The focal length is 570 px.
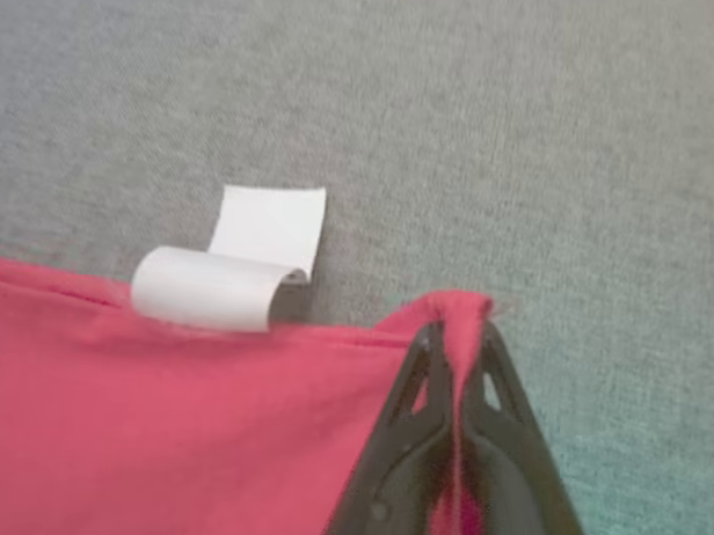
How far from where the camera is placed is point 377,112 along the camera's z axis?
0.534ft

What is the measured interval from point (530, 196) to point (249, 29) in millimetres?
98

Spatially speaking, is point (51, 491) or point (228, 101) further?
point (228, 101)

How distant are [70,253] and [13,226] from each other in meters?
0.016

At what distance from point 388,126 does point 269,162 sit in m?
0.034

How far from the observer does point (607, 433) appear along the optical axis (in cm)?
11.9

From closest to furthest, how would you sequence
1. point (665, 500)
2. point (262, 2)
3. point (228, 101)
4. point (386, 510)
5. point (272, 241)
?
point (386, 510) → point (665, 500) → point (272, 241) → point (228, 101) → point (262, 2)

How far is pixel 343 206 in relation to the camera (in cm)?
14.7

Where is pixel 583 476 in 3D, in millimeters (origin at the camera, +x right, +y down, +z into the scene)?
(49, 45, 116)

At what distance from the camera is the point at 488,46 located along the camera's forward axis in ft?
0.582

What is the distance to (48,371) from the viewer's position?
125 millimetres

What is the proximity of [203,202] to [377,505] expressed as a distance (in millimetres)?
102

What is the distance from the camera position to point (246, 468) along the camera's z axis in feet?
0.372

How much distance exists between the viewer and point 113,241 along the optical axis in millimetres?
144

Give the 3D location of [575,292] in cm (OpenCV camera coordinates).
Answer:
(5.4, 0.6, 13.5)

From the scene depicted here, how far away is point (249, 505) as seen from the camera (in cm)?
11.0

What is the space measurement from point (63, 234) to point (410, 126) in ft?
0.295

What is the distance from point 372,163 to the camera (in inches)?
6.06

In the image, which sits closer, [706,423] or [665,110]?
[706,423]

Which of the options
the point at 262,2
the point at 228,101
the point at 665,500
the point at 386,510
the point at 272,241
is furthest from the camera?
the point at 262,2

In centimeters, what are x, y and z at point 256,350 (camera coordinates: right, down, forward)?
(-2.0, 1.7, 12.3)

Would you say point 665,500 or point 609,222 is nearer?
point 665,500
